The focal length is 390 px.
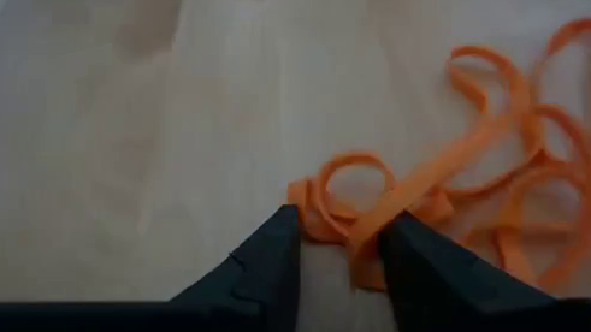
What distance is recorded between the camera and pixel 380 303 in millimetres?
97

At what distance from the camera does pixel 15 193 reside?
118 millimetres

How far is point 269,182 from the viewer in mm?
117

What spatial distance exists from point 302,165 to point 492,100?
0.226ft

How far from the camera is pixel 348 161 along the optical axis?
0.387 feet

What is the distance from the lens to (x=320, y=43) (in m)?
0.149

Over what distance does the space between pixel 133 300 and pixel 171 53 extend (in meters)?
0.092

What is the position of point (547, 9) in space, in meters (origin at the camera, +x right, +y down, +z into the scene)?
(0.103, -0.064, 0.156)

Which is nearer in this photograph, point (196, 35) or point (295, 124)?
point (295, 124)

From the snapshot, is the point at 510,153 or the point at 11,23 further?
the point at 11,23

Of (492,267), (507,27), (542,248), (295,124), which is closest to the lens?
(492,267)

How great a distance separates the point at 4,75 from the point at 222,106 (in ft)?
0.284

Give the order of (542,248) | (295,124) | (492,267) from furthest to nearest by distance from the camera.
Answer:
(295,124) → (542,248) → (492,267)

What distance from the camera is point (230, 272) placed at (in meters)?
0.068

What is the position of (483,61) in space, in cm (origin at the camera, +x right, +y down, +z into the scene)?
(6.9, -3.8, 14.0)

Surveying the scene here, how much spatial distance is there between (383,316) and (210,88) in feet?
0.305

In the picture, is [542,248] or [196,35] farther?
[196,35]

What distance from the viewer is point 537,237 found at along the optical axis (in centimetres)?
10.4

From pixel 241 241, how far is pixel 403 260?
1.75 inches

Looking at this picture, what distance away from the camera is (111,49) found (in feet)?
0.499

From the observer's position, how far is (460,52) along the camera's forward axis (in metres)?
0.142

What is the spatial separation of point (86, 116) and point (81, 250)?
0.050 metres

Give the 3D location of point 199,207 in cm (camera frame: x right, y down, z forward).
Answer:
(-2.8, 1.2, 11.3)
